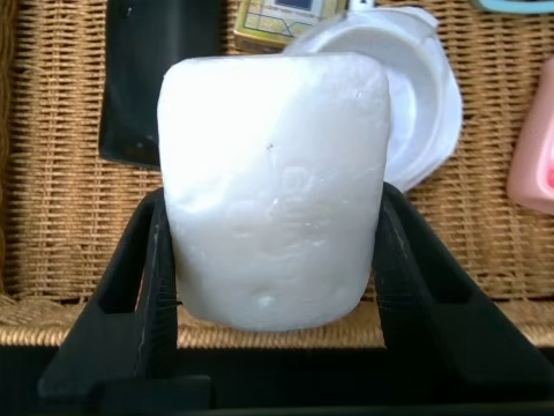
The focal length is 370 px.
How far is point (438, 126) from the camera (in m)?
0.192
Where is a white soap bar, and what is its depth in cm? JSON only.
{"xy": [274, 121], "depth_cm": 9.1}
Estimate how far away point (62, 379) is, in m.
0.065
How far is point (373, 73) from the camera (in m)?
0.093
